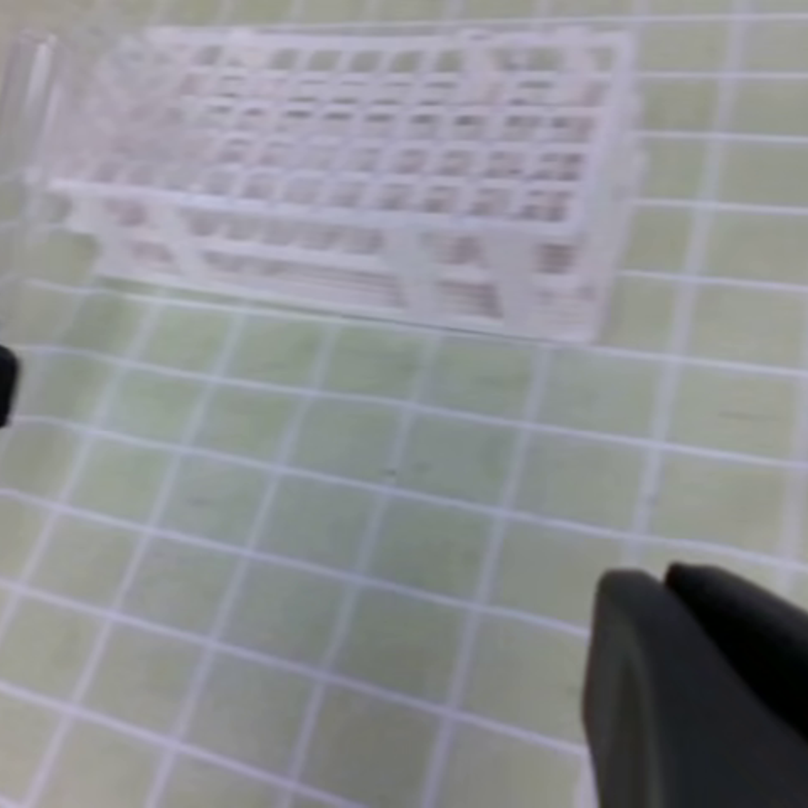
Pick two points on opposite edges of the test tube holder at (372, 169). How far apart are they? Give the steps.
True size: about 25.3 cm
Opposite edges: (63, 143), (631, 187)
Apparent size = sqrt((631 - 63)^2 + (187 - 143)^2) = 570 px
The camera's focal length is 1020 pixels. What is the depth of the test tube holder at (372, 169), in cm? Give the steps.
Distance from the camera = focal length * true size / apparent size = 1020 * 25.3 / 570 = 45.3 cm
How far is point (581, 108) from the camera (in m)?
0.394
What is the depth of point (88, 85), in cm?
50.1
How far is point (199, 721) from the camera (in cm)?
38.4
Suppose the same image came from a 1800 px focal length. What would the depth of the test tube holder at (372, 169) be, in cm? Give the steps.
Distance from the camera = focal length * true size / apparent size = 1800 * 25.3 / 570 = 79.9 cm
